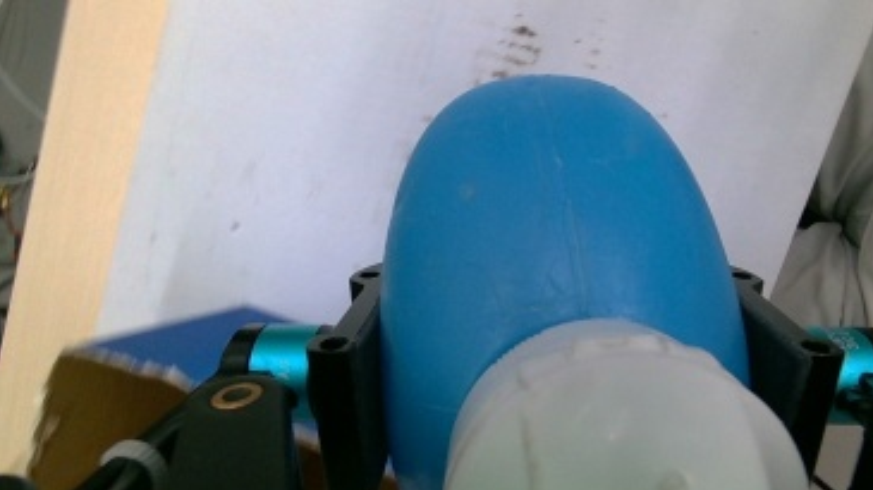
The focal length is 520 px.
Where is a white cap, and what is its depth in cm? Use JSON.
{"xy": [625, 469], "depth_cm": 5.3}
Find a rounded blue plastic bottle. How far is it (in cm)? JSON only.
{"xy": [551, 230], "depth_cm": 8.1}
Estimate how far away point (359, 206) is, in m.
0.400
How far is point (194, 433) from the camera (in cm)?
6.5
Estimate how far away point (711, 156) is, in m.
0.386
